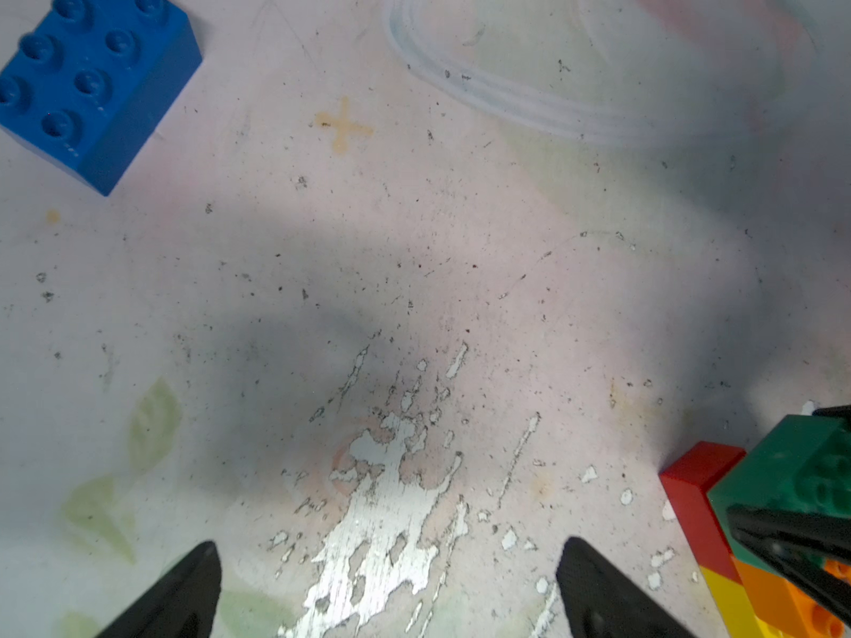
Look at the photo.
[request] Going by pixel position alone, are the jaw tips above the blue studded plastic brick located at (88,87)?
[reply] no
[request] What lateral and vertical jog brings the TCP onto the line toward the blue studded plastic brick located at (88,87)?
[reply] left by 3.9 inches and up by 4.1 inches
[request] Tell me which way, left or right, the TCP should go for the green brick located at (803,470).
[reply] right
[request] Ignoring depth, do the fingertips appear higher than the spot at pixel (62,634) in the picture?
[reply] yes
